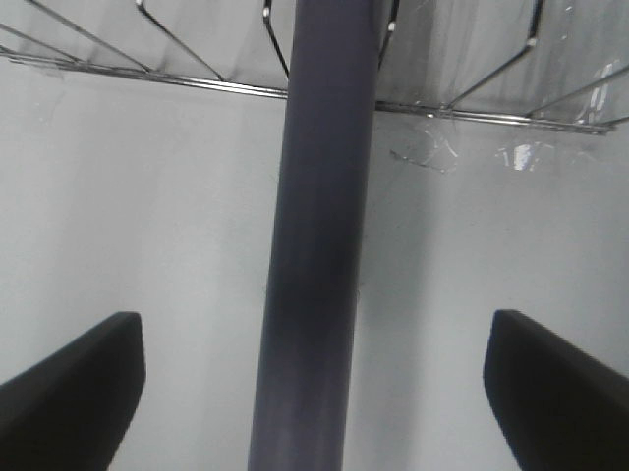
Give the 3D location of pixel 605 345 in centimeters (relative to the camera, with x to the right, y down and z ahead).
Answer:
(14.9, 6.5, 25.4)

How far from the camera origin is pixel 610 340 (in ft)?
0.833

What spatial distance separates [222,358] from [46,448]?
0.651 ft

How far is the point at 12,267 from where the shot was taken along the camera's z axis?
27.7 centimetres

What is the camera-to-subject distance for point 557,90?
244 mm

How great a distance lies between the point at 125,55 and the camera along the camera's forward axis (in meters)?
0.258

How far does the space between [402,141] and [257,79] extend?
8.2cm

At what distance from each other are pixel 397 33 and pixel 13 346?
0.891 ft

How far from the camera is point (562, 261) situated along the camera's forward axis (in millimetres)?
252

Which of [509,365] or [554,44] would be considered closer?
[509,365]

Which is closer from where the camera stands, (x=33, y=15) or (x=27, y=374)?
(x=27, y=374)

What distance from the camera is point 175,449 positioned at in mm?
282

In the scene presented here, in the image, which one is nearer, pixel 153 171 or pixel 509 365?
pixel 509 365

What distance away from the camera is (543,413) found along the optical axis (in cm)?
9.7

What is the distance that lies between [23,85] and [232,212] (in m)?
0.131

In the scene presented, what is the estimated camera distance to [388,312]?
0.262m

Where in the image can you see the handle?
(315,244)

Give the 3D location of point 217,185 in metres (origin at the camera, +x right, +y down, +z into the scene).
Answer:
(-0.052, -0.017, 0.263)
